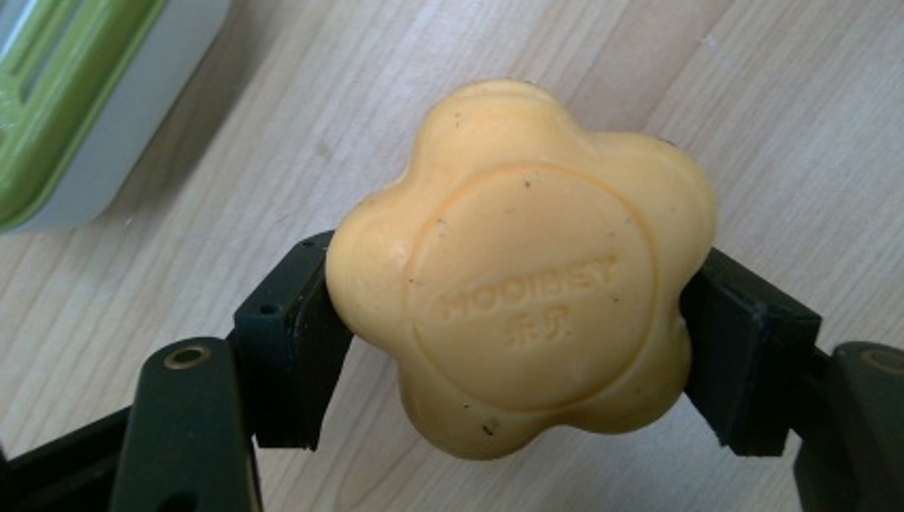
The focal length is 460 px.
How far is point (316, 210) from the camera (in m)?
0.127
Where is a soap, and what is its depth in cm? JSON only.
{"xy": [512, 263], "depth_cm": 5.8}
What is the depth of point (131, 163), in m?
0.117
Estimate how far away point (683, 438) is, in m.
0.126
